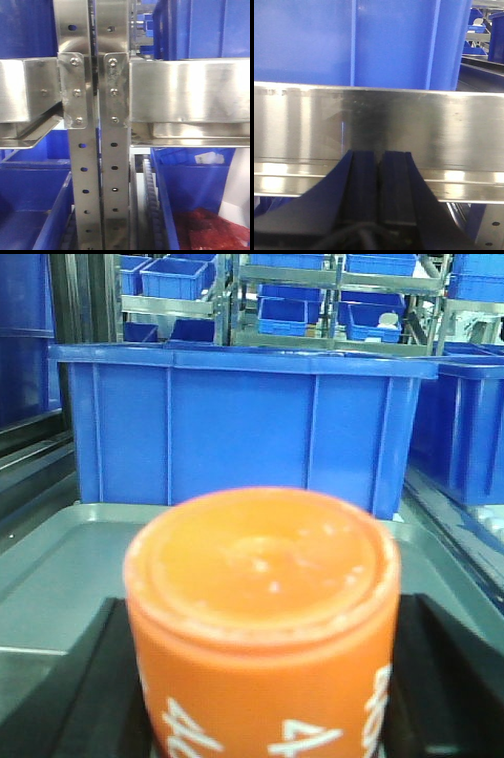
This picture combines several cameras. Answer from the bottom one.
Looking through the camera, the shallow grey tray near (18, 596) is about 375 millimetres away.
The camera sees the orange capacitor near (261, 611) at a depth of 73 millimetres.
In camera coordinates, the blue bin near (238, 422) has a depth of 488 millimetres.
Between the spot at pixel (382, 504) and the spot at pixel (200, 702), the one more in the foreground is the spot at pixel (200, 702).
